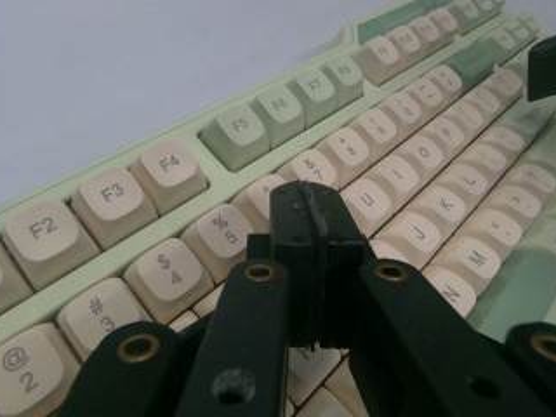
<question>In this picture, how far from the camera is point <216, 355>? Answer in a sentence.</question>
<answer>Seen from the camera, point <216, 355> lies at a depth of 5.1cm.</answer>
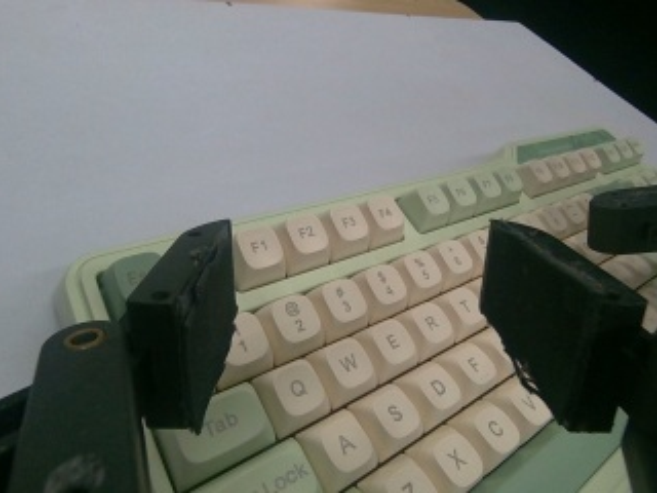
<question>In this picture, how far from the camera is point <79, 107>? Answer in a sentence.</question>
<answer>Seen from the camera, point <79, 107> lies at a depth of 21.3cm.</answer>
